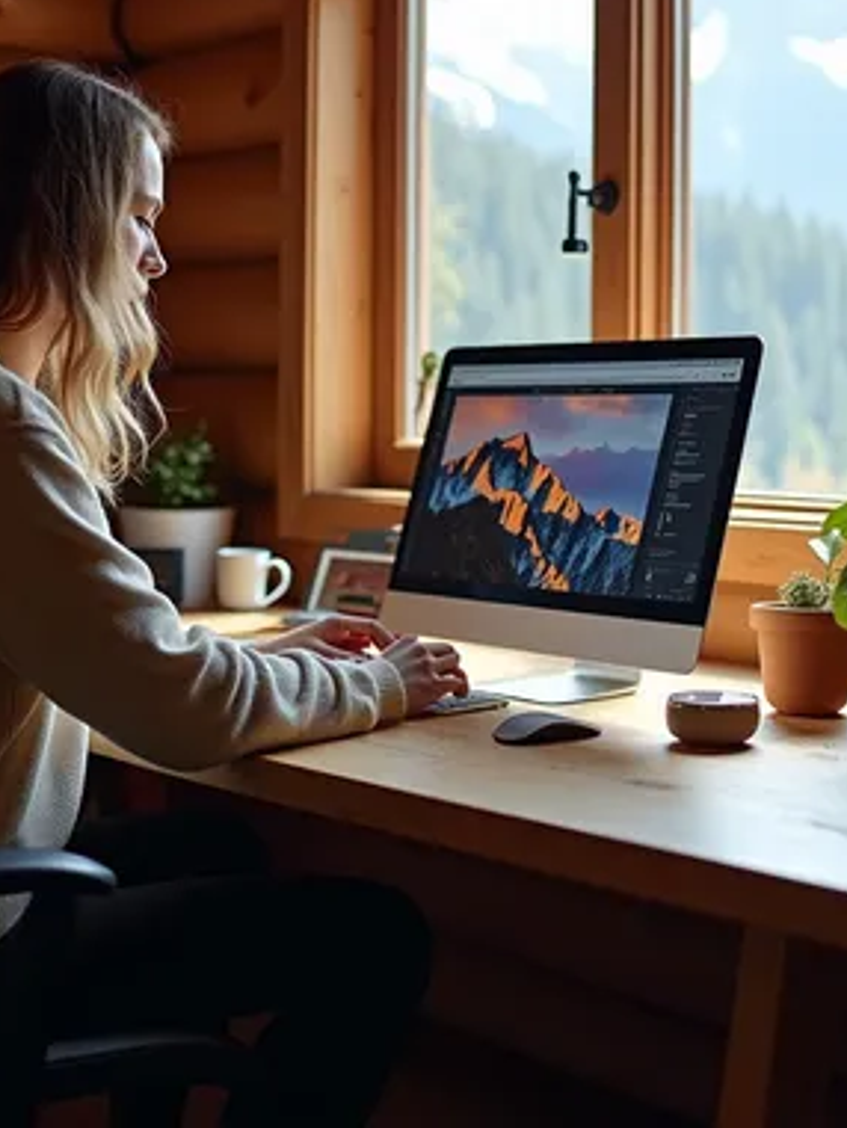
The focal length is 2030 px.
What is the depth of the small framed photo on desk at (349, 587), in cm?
318.6
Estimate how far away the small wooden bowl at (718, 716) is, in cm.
217.2
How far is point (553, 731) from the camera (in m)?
2.215
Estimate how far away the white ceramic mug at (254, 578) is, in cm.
338.7
